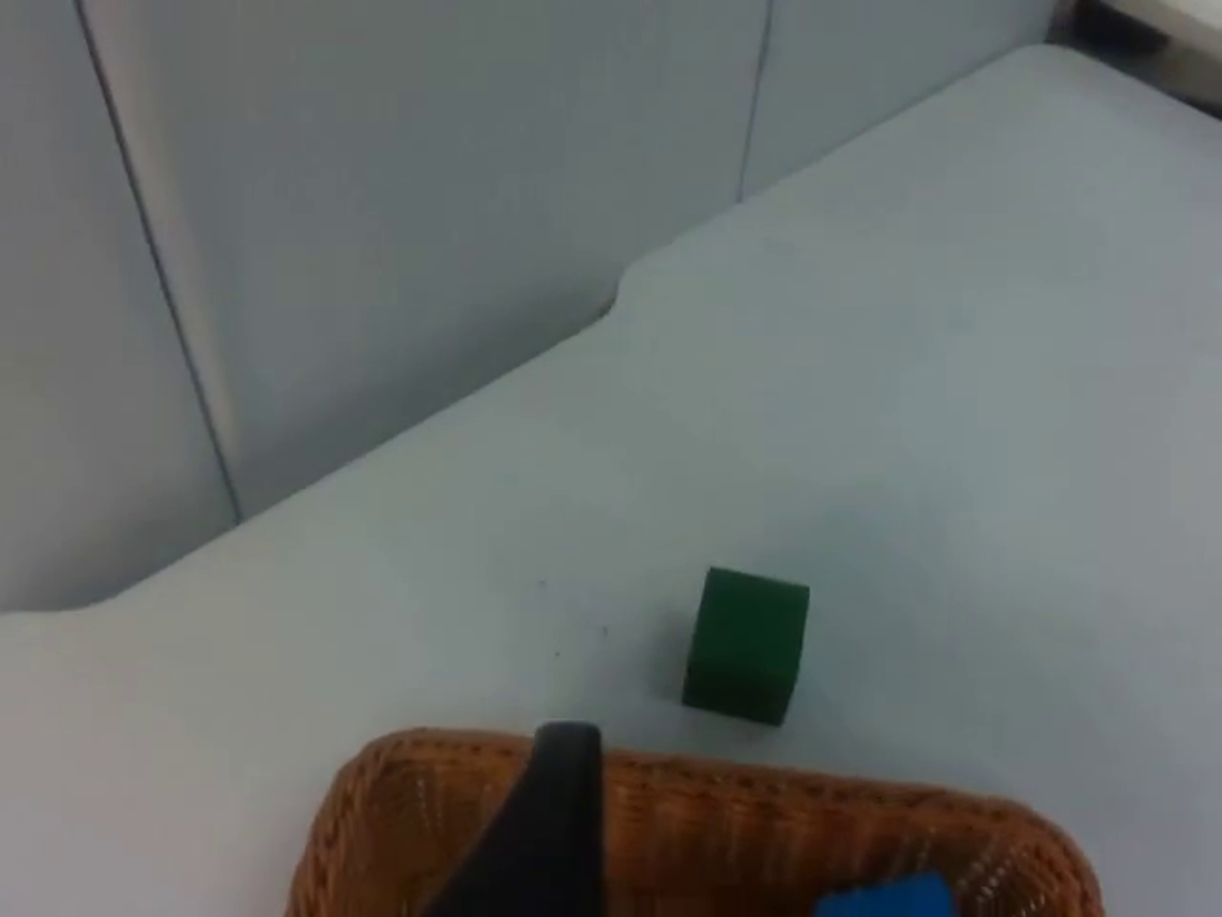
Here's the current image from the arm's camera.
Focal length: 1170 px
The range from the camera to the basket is 46.9 cm.
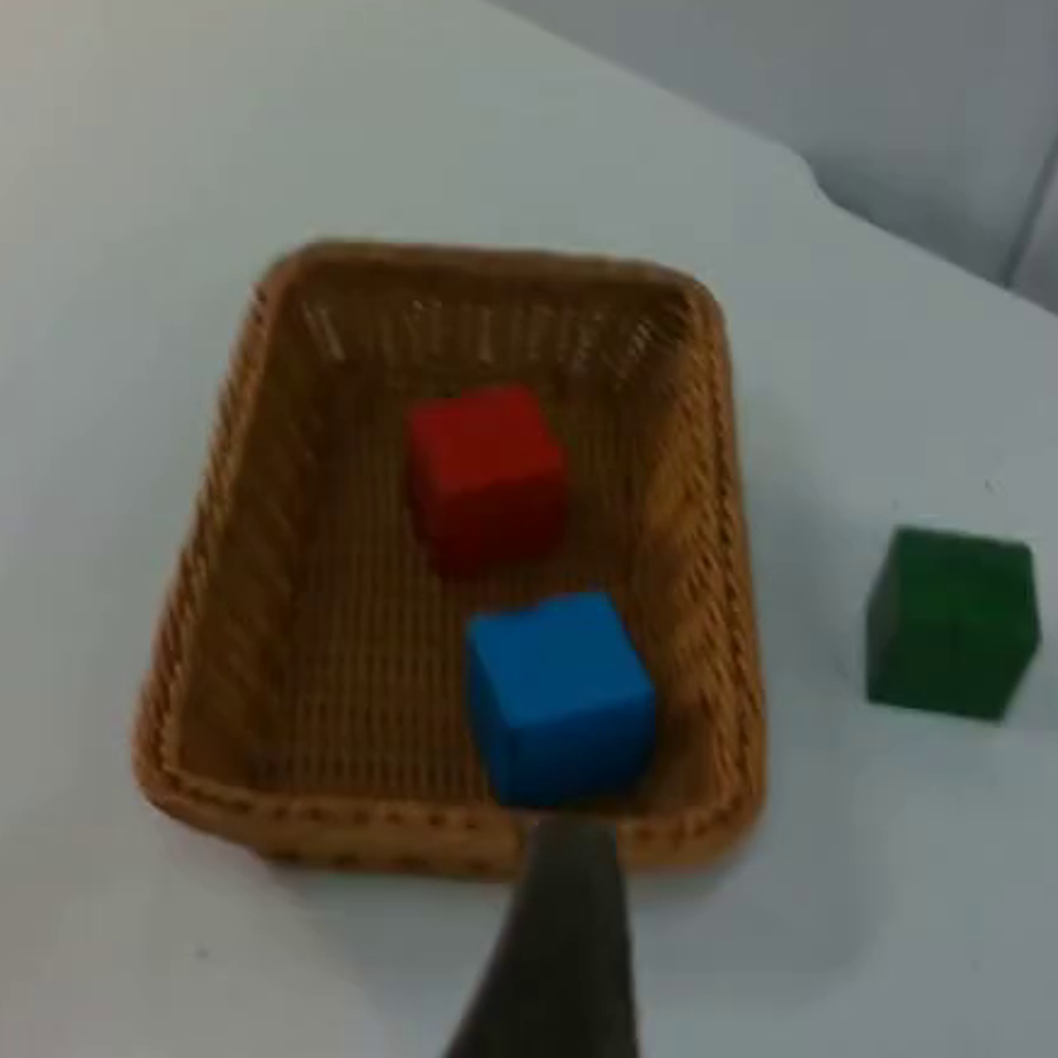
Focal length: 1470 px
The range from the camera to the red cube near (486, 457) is 54.7 cm.
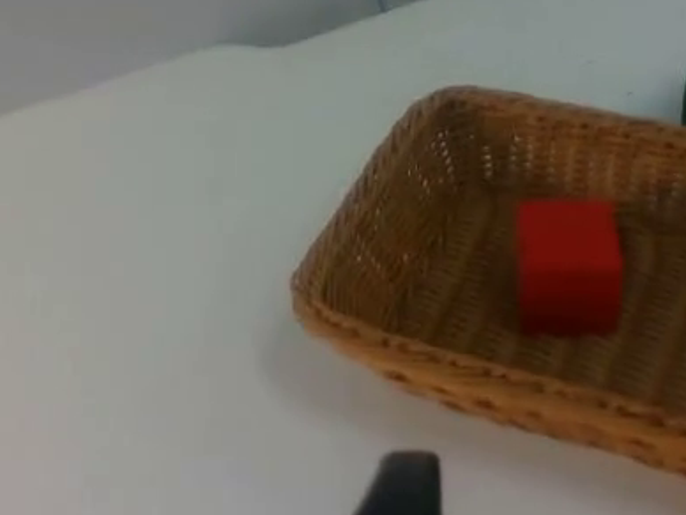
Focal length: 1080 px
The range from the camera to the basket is 57.5 cm.
